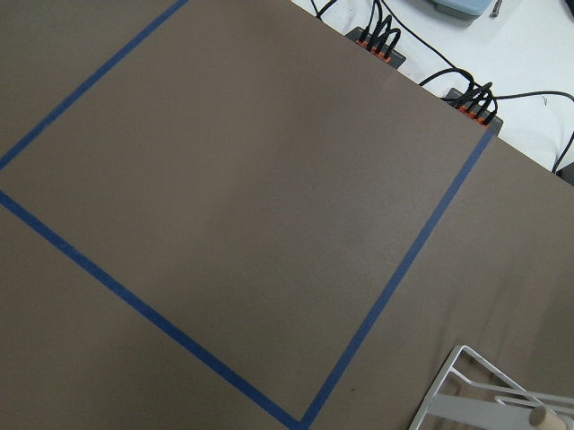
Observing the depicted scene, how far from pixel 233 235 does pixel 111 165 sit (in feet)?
0.48

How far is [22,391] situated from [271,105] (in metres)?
0.37

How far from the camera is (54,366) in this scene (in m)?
0.37

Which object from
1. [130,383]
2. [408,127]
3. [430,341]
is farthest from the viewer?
[408,127]

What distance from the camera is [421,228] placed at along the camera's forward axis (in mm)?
452

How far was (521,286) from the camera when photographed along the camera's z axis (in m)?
0.44

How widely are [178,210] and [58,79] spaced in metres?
0.20

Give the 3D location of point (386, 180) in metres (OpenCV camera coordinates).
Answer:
(0.110, -0.037, 0.466)

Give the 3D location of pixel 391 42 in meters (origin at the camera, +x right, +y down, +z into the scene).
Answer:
(0.148, -0.245, 0.593)

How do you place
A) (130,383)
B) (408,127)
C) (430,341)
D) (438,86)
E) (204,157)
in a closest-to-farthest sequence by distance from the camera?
(130,383) → (430,341) → (204,157) → (408,127) → (438,86)

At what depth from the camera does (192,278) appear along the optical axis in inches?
16.00

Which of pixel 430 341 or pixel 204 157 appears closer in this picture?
pixel 430 341

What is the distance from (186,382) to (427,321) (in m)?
0.24

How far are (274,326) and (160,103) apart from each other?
273mm

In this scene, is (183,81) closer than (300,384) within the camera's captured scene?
No

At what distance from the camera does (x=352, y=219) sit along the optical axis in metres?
0.45

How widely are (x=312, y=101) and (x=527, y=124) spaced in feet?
1.23

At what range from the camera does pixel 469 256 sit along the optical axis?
0.45m

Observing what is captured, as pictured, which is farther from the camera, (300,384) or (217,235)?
(217,235)

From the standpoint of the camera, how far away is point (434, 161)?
481 millimetres

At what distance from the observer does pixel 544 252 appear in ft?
1.51

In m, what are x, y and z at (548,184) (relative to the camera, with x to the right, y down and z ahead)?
(0.307, -0.034, 0.489)

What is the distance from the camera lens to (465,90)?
2.061 feet
